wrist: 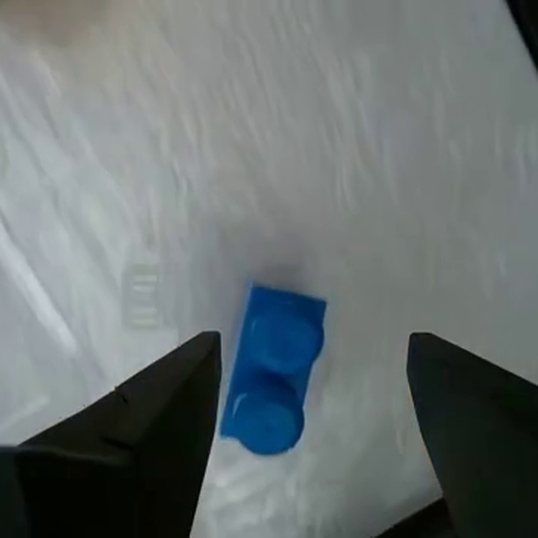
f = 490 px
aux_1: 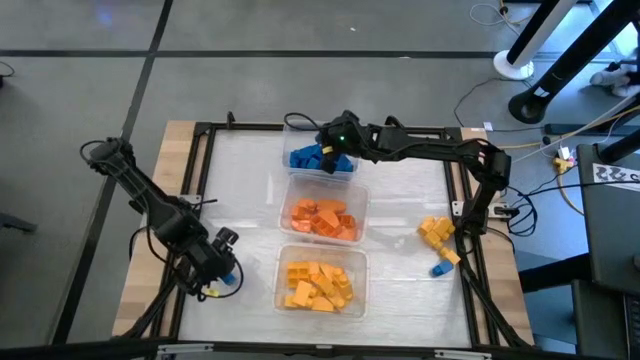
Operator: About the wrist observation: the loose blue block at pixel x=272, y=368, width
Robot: approximately 3.1 cm
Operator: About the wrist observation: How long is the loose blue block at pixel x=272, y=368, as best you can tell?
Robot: approximately 6.4 cm
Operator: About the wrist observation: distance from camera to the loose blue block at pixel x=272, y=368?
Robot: approximately 18.6 cm
